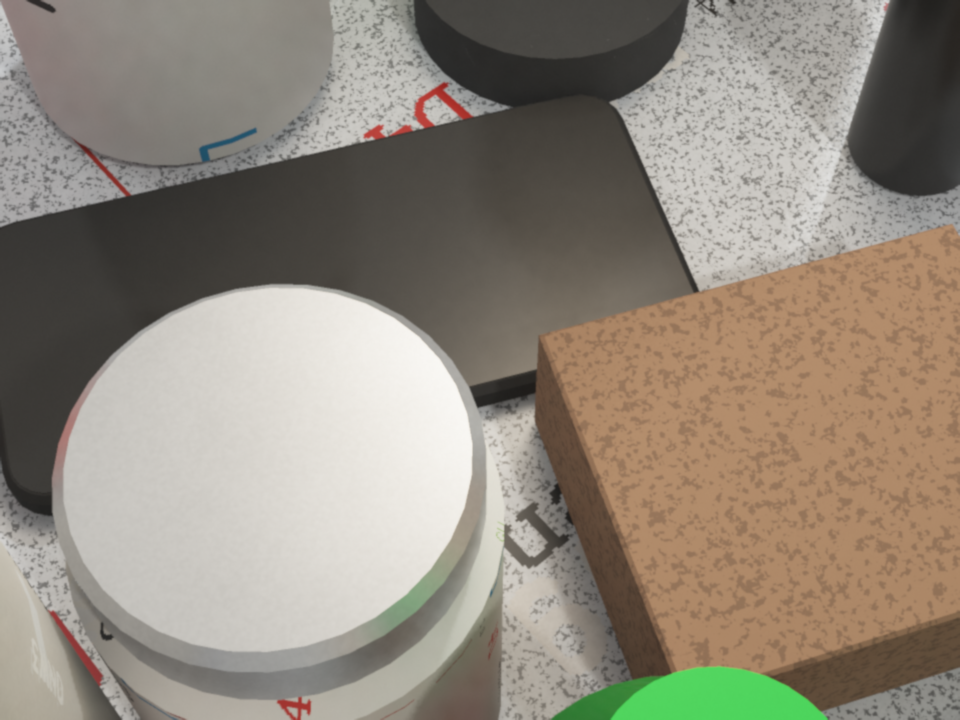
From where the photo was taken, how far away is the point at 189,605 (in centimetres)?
19.3

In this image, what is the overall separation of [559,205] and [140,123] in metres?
0.098

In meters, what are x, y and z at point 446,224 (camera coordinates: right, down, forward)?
(-0.008, -0.031, 0.341)

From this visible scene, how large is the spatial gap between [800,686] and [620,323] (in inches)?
3.02

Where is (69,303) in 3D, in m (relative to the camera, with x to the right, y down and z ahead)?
(-0.091, -0.013, 0.331)

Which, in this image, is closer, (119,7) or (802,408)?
(802,408)

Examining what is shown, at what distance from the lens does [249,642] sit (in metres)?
0.190

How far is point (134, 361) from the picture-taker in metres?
0.212

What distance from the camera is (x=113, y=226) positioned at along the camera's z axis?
1.120ft

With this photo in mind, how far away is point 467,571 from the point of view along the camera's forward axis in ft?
0.677

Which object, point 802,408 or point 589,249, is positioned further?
point 589,249

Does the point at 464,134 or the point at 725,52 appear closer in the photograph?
the point at 464,134

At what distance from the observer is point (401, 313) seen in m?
0.329

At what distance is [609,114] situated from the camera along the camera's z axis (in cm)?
35.8

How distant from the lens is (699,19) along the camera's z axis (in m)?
0.385

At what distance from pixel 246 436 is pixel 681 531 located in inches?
3.80

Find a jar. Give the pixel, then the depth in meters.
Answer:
[285, 516], 0.199 meters

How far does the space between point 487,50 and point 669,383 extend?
0.110 metres
